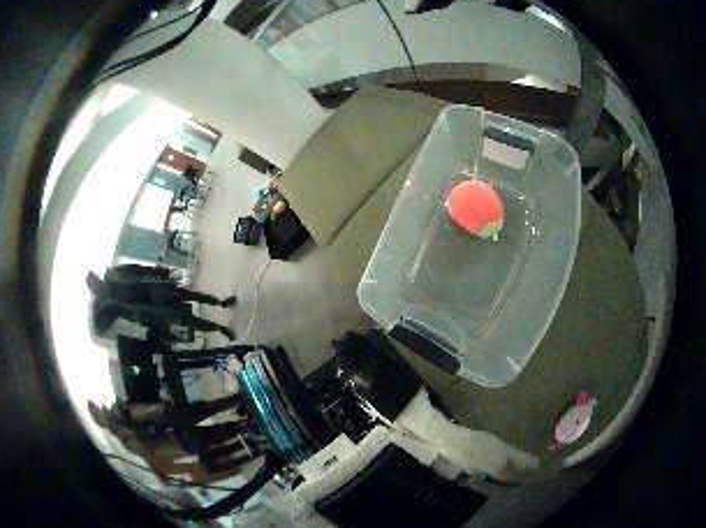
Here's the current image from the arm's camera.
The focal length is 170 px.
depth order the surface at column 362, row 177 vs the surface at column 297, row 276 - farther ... The surface at column 297, row 276
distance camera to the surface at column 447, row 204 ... 33.9 centimetres
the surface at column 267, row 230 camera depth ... 143.4 centimetres
